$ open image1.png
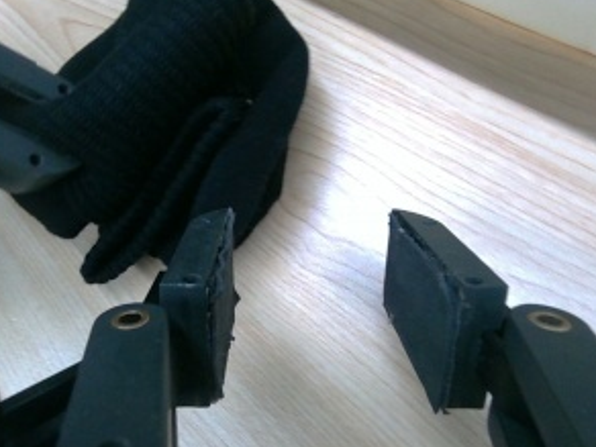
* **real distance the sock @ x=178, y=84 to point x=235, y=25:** 0.025 meters
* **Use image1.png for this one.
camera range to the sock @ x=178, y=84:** 0.128 meters
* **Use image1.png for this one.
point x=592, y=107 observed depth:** 0.134 meters
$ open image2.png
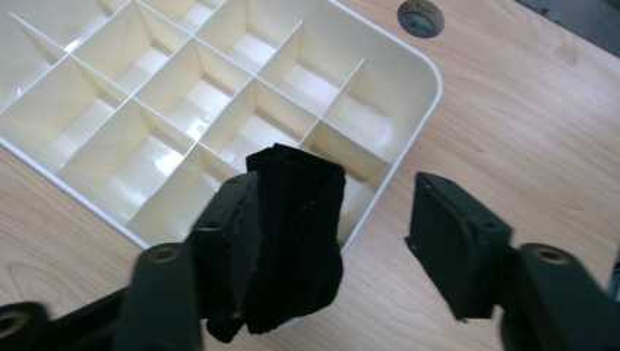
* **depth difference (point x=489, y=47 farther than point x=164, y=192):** 0.103 meters
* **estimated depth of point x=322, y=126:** 0.233 meters
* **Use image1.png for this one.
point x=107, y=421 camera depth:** 0.047 meters
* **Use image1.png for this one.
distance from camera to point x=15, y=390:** 0.148 meters
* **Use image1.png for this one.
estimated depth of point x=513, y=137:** 0.137 meters
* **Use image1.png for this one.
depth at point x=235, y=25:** 0.132 meters
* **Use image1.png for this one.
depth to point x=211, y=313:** 0.071 meters
